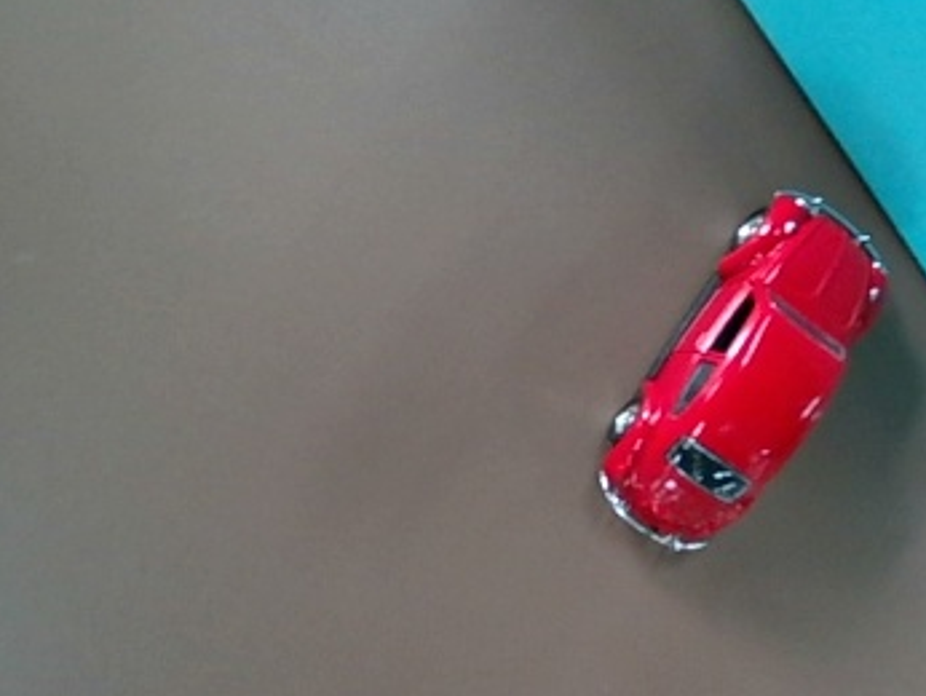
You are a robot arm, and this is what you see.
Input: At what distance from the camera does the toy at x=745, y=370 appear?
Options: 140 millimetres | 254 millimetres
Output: 254 millimetres
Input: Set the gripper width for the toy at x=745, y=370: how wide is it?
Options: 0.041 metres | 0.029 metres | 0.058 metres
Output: 0.041 metres
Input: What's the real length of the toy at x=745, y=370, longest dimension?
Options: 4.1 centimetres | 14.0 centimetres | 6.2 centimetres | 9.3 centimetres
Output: 9.3 centimetres
